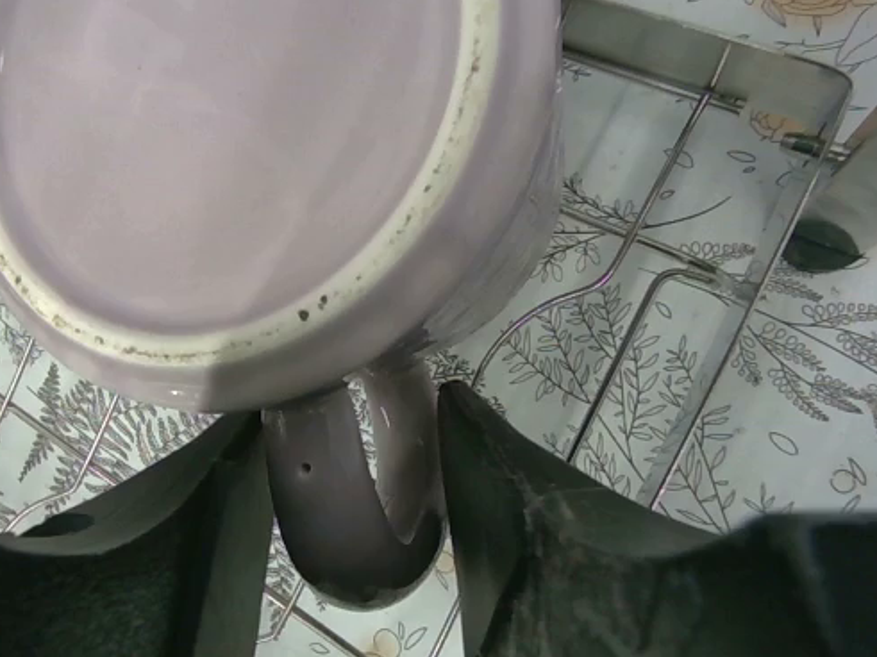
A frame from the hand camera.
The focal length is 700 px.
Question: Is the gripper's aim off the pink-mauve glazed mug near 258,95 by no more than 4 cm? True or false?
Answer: False

